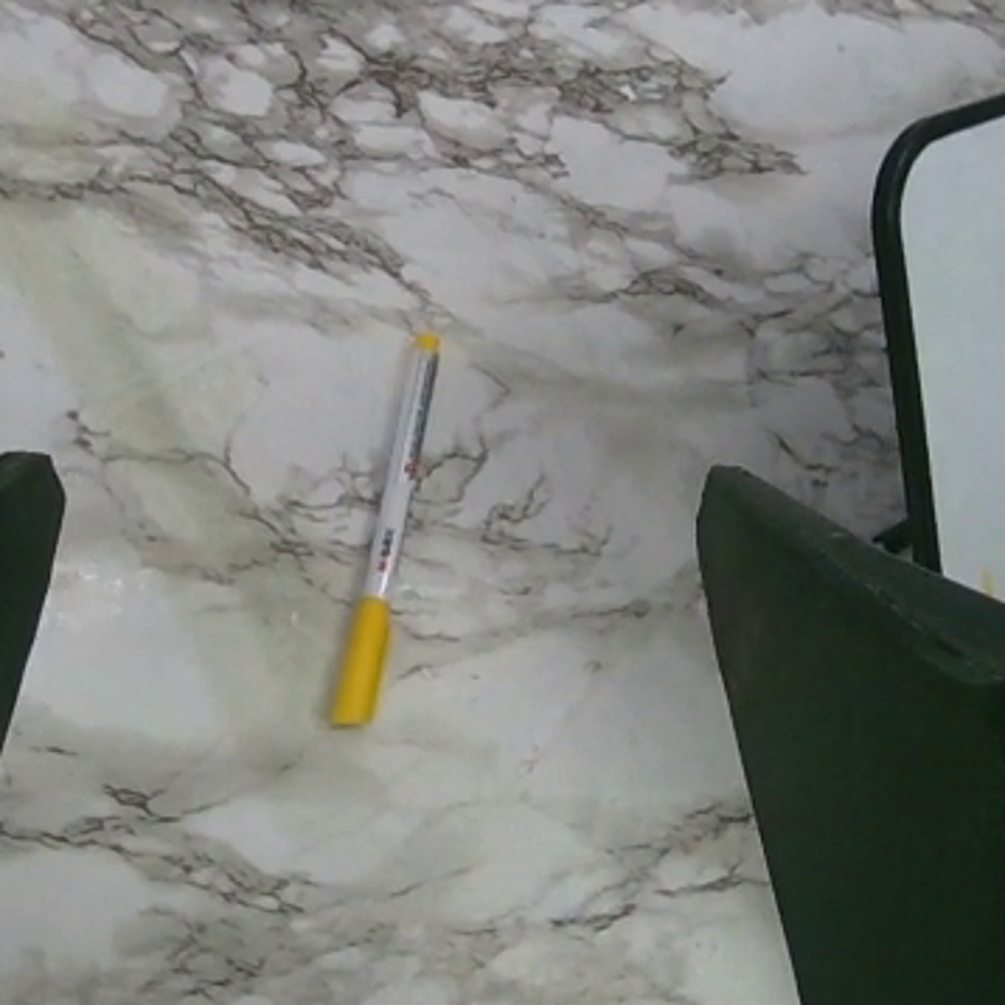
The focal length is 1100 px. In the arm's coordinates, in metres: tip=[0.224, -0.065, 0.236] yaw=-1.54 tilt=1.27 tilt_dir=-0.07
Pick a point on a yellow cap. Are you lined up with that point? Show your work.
Yellow cap: pixel (357, 694)
Going straight down, the gripper lands at: (187, 665)
Gap right in the image ≈ 0.055 m
Gap up in the image ≈ -0.008 m
Image right, in the arm's axes = (cos(yaw), sin(yaw)) = (cos(-1.54), sin(-1.54)) = (0.031, -1.000)
Image up, in the arm's axes = (-sin(yaw), cos(yaw)) = (1.000, 0.031)
Move = gap right · image right + gap up · image up = 0.055 · (0.031, -1.000) + (-0.008) · (1.000, 0.031) = (-0.006, -0.055) m
New position = tip + move = (0.224, -0.065) + (-0.006, -0.055) = (0.218, -0.120) m
Distance to move = √((-0.006)² + (-0.055)²) = 0.055 m
Lined up (within 0.02 m)? 0.055 ≥ 0.02, so no
